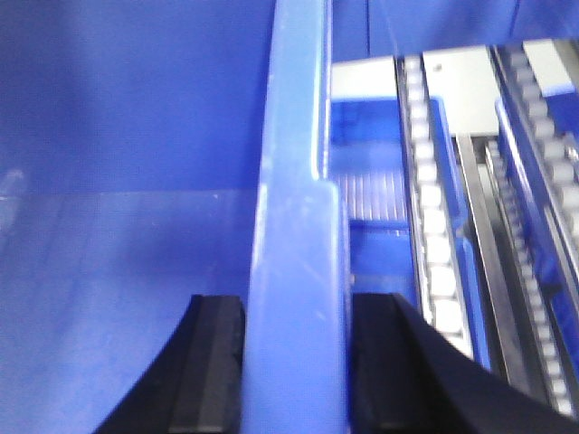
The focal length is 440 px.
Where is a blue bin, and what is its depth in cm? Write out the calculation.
Position in the image: (294, 207)
Edge pixels: (256, 216), (347, 217)
Size in the image = √((347 − 256)² + (217 − 216)²) = 91 px
Actual size ≈ 2.2 cm
Distance = focal length × actual size / size in the image = 440 × 2.2 / 91 = 10.6 cm
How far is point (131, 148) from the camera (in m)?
0.285
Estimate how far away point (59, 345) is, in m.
0.274
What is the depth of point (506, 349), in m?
0.814
